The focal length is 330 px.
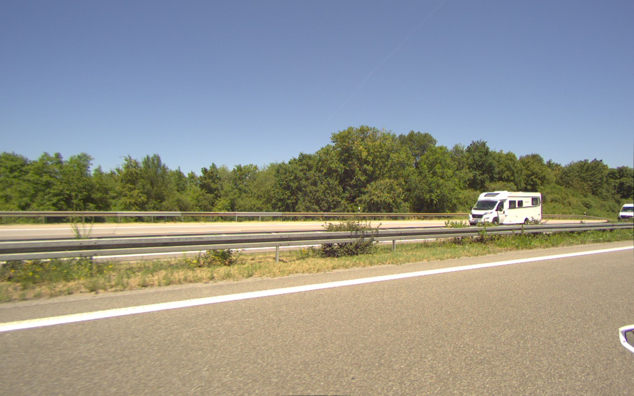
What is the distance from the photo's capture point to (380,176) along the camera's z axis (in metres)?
55.1

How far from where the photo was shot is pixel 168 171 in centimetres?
6666

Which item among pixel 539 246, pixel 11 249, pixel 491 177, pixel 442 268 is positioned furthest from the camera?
pixel 491 177

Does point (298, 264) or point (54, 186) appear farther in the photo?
point (54, 186)

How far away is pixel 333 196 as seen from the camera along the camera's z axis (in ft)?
157

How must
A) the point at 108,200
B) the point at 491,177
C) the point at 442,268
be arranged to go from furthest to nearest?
the point at 491,177, the point at 108,200, the point at 442,268

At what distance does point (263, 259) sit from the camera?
312 inches

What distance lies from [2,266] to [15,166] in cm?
6180

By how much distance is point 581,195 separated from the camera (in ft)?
220

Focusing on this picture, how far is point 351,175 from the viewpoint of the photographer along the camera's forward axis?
57.1 m

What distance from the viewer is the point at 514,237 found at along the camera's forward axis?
40.5ft

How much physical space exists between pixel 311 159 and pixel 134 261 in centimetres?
5494

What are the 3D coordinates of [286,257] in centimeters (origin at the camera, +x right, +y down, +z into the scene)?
(-86, 144, 857)

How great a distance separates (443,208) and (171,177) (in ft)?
182

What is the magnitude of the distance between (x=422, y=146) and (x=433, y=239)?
52.5m

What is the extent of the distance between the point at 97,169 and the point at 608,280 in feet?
209

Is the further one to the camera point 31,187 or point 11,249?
point 31,187

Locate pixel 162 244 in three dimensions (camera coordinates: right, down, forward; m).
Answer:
(-3.20, 0.87, 6.64)

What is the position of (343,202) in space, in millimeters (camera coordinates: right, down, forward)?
(3886, 282, 51449)

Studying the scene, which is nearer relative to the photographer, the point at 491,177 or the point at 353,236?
the point at 353,236

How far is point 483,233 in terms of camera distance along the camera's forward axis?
40.0ft

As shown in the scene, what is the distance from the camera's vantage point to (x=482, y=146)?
60.1 m

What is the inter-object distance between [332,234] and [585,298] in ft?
17.7
